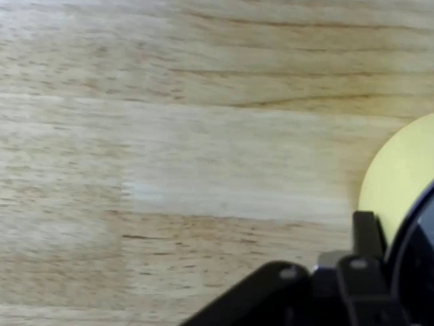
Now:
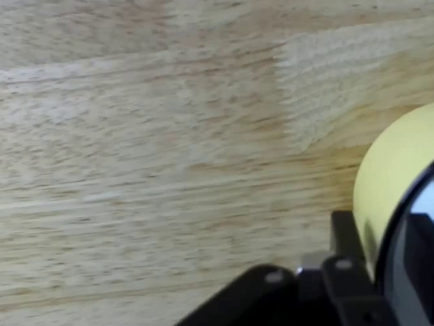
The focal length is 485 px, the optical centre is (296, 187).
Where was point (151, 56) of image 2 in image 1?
[107, 313]
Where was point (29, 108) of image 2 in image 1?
out of view
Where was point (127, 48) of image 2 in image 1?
[88, 305]
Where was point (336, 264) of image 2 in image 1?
on the gripper
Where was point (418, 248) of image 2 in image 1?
on the gripper
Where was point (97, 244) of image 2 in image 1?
out of view
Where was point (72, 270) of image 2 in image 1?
out of view
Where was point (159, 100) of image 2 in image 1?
out of view
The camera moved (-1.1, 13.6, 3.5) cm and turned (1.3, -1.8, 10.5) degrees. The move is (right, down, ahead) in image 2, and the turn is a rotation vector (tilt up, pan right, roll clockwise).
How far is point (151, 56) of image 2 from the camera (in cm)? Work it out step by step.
In image 1: (107, 313)
Lens distortion: small
With the camera's turn undone = (107, 313) rotated by (-1.3, 1.8, -10.5) degrees = (150, 354)
Parallax in y = 354 - 56 = 298 px
Pixels from centre = 354 - 187 = 167 px
Depth = (focal length * move down - pixels from centre * move ahead) / parallax = (485 * 13.6 - 167 * 3.5) / 298 = (6596 - 584.5) / 298 = 6011.5 / 298 = 20.2 cm
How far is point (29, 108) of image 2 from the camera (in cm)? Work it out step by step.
In image 1: out of view, so can't triangulate
Depth by eye: about 20.6 cm
